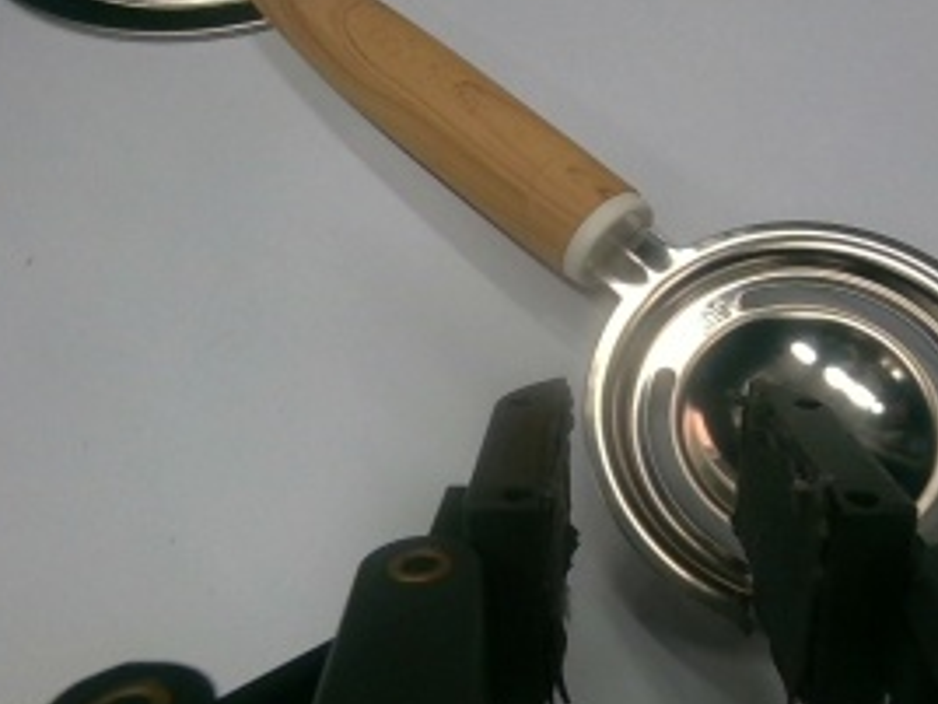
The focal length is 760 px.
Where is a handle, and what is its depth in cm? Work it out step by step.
Pixel: (523, 173)
Edge pixels: (414, 154), (478, 71)
Apparent span = sqrt((478 - 414)**2 + (154 - 71)**2) = 105 px
True span ~ 2.0 cm
Depth = focal length * true span / apparent span = 760 * 2.0 / 105 = 14.5 cm
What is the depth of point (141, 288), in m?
0.154
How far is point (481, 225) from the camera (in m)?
0.158
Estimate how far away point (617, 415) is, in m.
0.127
